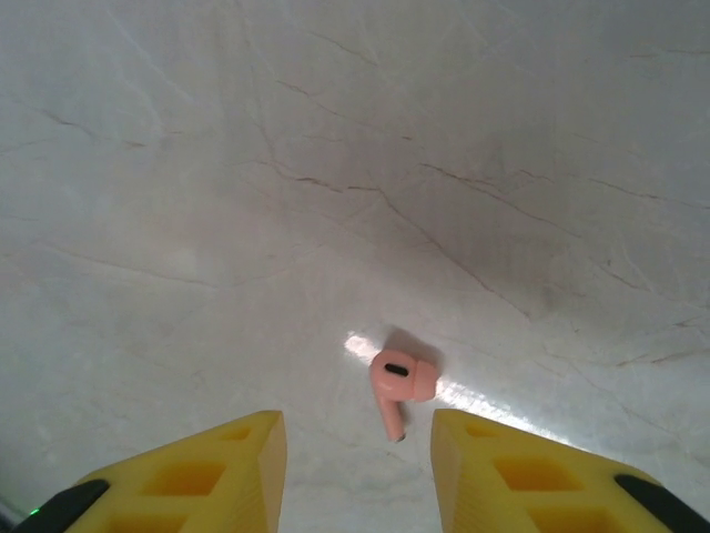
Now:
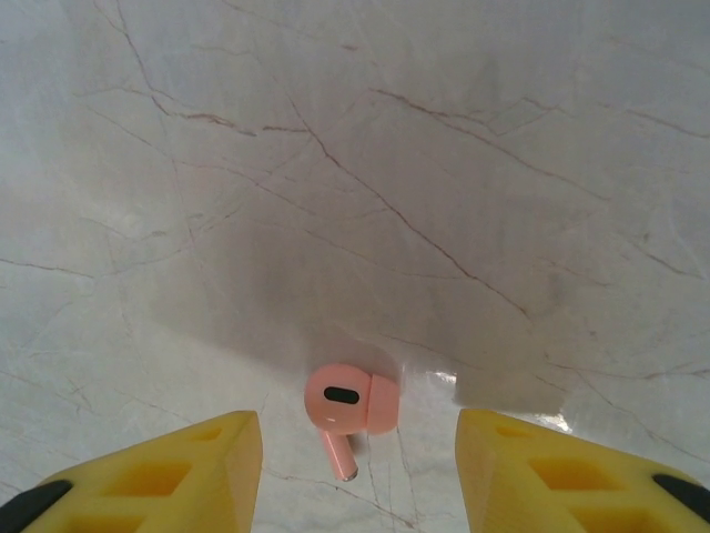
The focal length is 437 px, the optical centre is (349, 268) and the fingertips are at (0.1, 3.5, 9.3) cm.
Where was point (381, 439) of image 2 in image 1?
[424, 406]
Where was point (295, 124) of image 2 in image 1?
[369, 185]
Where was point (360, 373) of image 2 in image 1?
[409, 358]
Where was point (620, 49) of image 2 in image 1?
[581, 141]
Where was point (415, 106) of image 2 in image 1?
[449, 174]
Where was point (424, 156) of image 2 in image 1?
[455, 206]
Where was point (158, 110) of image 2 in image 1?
[277, 175]
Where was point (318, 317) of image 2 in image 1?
[380, 317]
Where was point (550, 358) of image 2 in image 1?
[547, 349]
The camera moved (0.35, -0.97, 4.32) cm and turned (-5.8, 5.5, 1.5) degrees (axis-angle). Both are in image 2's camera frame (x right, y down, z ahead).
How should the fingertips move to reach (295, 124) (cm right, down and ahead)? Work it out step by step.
Same point in image 1: (369, 185)
Lens distortion: small
Without the rotation = (369, 185) rotated by (5.8, -5.5, -1.5) degrees = (324, 138)
Disparity in x = 324 − 295 = 29 px
Pixels from centre = 324 − 349 = -25 px
Depth = (focal length × move right − pixels from centre × move ahead) ÷ disparity = (437 × 0.35 − (-25) × 4.32) ÷ 29 = (152.95 − (-108)) ÷ 29 = 260.95 ÷ 29 = 9.0 cm
Right of the camera = (x − centre x) × depth ÷ focal length = (295 − 349) × 9.0 ÷ 437 = -1.1 cm
Down from the camera = (y − centre y) × depth ÷ focal length = (124 − 268) × 9.0 ÷ 437 = -3.0 cm
From the fingertips = (right, down, depth) − fingertips = (-1.1, -3.0, 9.0) − (0.1, 3.5, 9.3) = (-1.2, -6.5, -0.3) cm
Between the fingers? no
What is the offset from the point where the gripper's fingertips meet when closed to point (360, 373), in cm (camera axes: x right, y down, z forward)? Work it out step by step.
Same point in image 1: (409, 358)
Lens distortion: small
Without the rotation = (409, 358) rotated by (5.8, -5.5, -1.5) degrees = (368, 311)
Disparity in y = 311 − 373 = -62 px
Pixels from centre = 311 − 268 = 43 px
Depth = (focal length × move down − pixels from centre × move ahead) ÷ disparity = (437 × (-0.97) − 43 × 4.32) ÷ (-62) = (-423.89 − 185.76) ÷ (-62) = -609.65 ÷ (-62) = 9.8 cm
Right of the camera = (x − centre x) × depth ÷ focal length = (360 − 349) × 9.8 ÷ 437 = 0.2 cm
Down from the camera = (y − centre y) × depth ÷ focal length = (373 − 268) × 9.8 ÷ 437 = 2.4 cm
From the fingertips = (right, down, depth) − fingertips = (0.2, 2.4, 9.8) − (0.1, 3.5, 9.3) = (0.1, -1.1, 0.5) cm
Between the fingers? maybe
